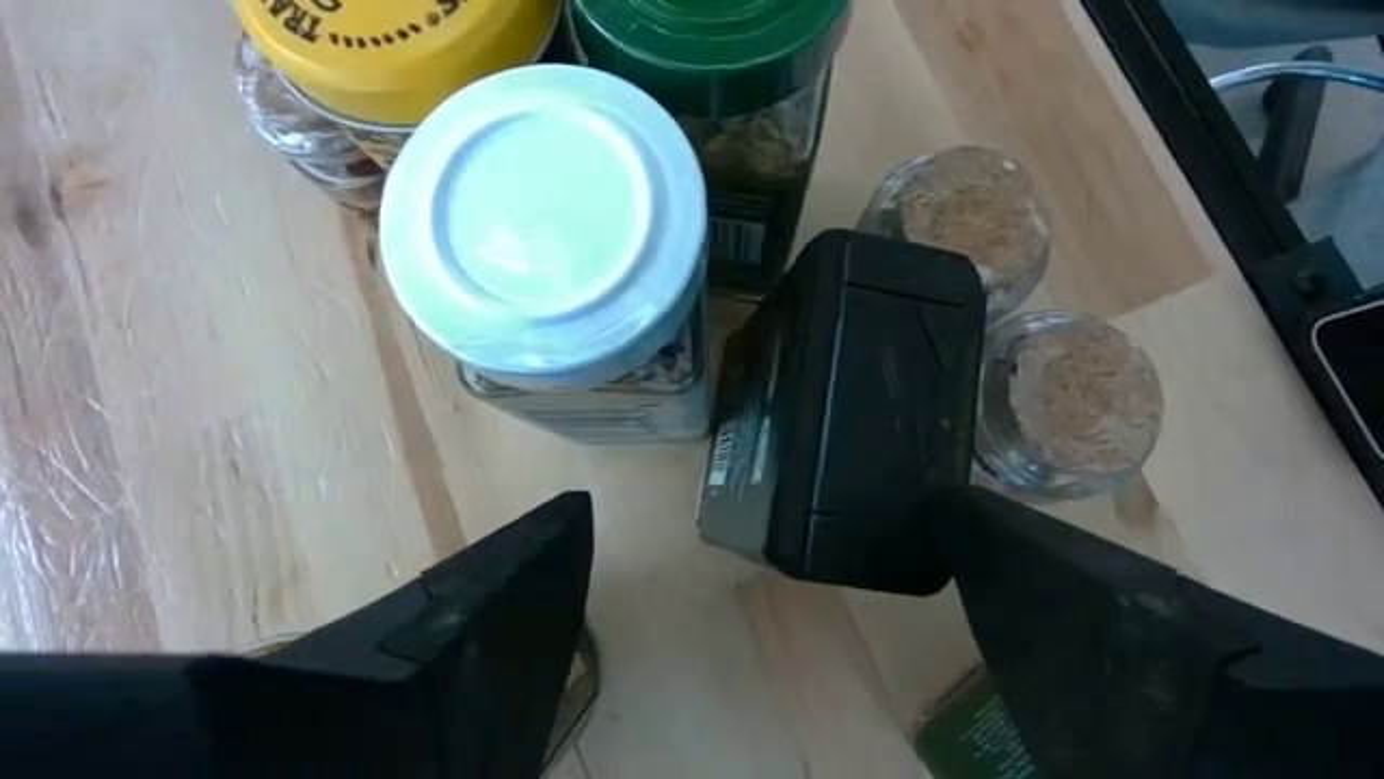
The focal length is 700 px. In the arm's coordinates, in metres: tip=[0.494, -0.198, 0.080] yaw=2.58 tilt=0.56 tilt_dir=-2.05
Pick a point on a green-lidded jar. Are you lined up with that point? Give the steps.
Green-lidded jar: at (727, 57)
Where the gripper would land: (761, 517)
Gap right in the image ~ -0.004 m
Gap up in the image ~ 0.063 m
Image right, in the arm's axes = (cos(yaw), sin(yaw)) = (cos(2.58), sin(2.58)) = (-0.846, 0.533)
Image up, in the arm's axes = (-sin(yaw), cos(yaw)) = (-0.533, -0.846)
Move = gap right * image right + gap up * image up = -0.004 * (-0.846, 0.533) + 0.063 * (-0.533, -0.846) = (-0.030, -0.055) m
Goal = tip + move = (0.494, -0.198) + (-0.030, -0.055) = (0.464, -0.253) m
Length of the move = sqrt((-0.030)**2 + (-0.055)**2) = 0.063 m
Lined up (within 0.02 m)? 0.063 >= 0.02, so no
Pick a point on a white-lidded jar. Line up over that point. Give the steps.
White-lidded jar: at (546, 191)
Where the gripper would land: (761, 517)
Gap right in the image ~ -0.029 m
Gap up in the image ~ 0.042 m
Image right, in the arm's axes = (cos(yaw), sin(yaw)) = (cos(2.58), sin(2.58)) = (-0.846, 0.533)
Image up, in the arm's axes = (-sin(yaw), cos(yaw)) = (-0.533, -0.846)
Move = gap right * image right + gap up * image up = -0.029 * (-0.846, 0.533) + 0.042 * (-0.533, -0.846) = (0.002, -0.051) m
Goal = tip + move = (0.494, -0.198) + (0.002, -0.051) = (0.496, -0.249) m
Length of the move = sqrt(0.002**2 + (-0.051)**2) = 0.051 m
Already lined up (within 0.02 m)? 0.051 >= 0.02, so no
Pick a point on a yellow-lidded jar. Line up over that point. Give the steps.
Yellow-lidded jar: at (377, 57)
Where the gripper would land: (761, 517)
Gap right in the image ~ -0.054 m
Gap up in the image ~ 0.063 m
Image right, in the arm's axes = (cos(yaw), sin(yaw)) = (cos(2.58), sin(2.58)) = (-0.846, 0.533)
Image up, in the arm's axes = (-sin(yaw), cos(yaw)) = (-0.533, -0.846)
Move = gap right * image right + gap up * image up = -0.054 * (-0.846, 0.533) + 0.063 * (-0.533, -0.846) = (0.012, -0.082) m
Goal = tip + move = (0.494, -0.198) + (0.012, -0.082) = (0.506, -0.280) m
Length of the move = sqrt(0.012**2 + (-0.082)**2) = 0.083 m
Already lined up (within 0.02 m)? 0.083 >= 0.02, so no
